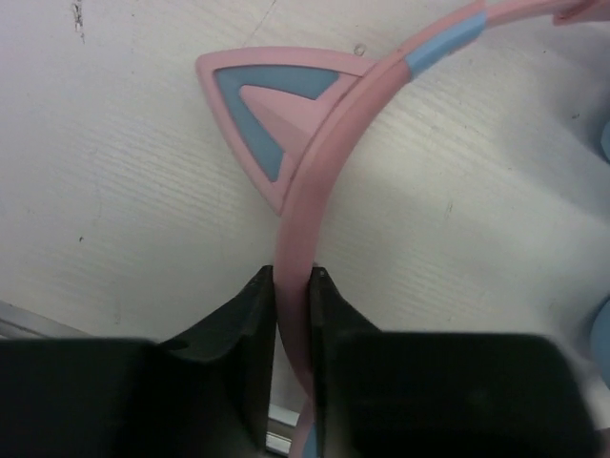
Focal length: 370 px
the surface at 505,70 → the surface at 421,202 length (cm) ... 5.8
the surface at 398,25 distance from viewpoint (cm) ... 13.4
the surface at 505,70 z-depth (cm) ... 14.0
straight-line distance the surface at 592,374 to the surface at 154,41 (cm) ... 23.9
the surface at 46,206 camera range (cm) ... 14.3
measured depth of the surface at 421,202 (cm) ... 15.1
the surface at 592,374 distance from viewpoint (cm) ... 17.8
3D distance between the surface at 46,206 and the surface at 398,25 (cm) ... 14.9
